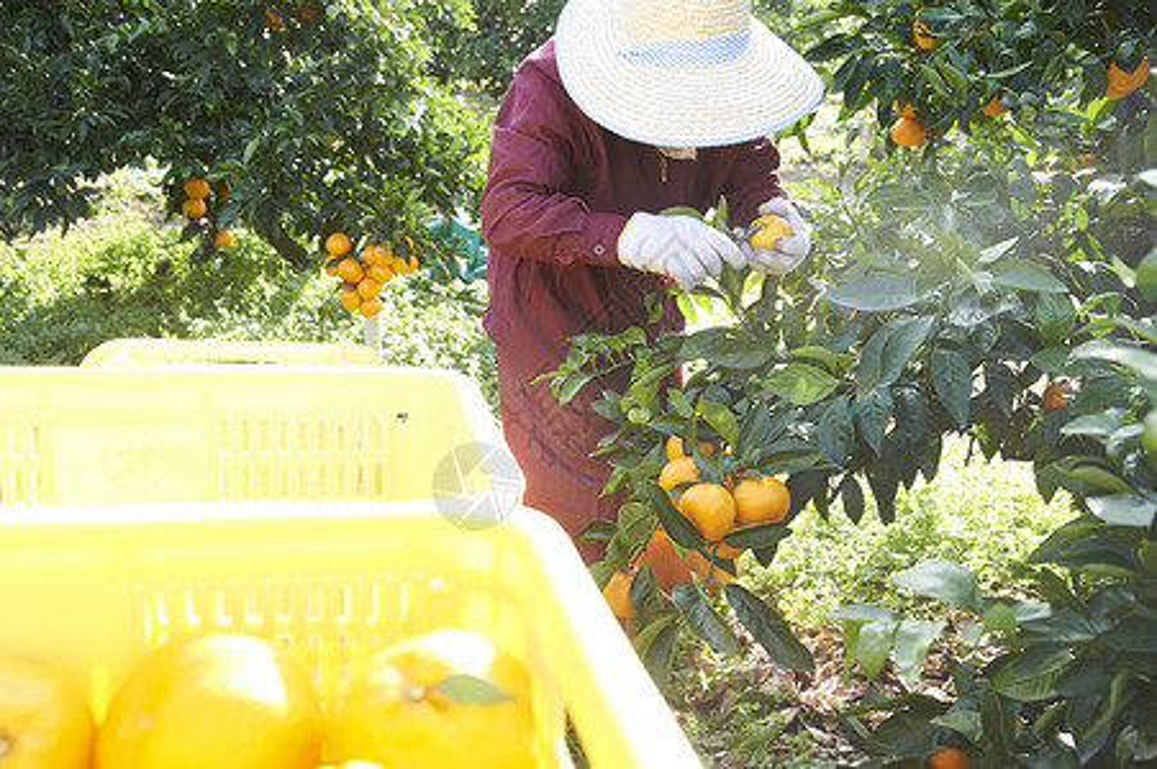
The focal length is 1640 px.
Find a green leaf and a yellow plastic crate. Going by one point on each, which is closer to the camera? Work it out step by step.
Green leaf: at (876, 293), depth ~ 179.9 cm
Yellow plastic crate: at (227, 352), depth ~ 251.5 cm
Comparison: 179.9 < 251.5
Closer: green leaf
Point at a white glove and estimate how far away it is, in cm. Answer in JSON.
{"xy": [678, 247], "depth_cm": 214.5}
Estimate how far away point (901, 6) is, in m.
2.313
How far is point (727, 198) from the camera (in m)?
2.636
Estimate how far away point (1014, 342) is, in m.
1.928
